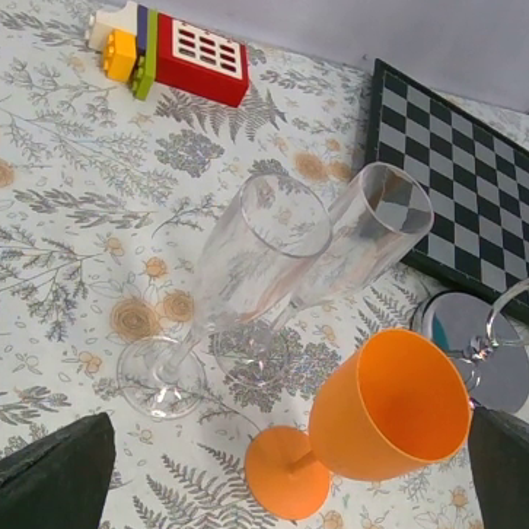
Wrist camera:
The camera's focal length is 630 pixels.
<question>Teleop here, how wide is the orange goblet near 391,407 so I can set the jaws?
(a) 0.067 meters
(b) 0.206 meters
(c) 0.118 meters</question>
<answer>a</answer>
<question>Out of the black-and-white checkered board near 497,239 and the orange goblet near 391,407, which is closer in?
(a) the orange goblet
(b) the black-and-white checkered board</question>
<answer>a</answer>
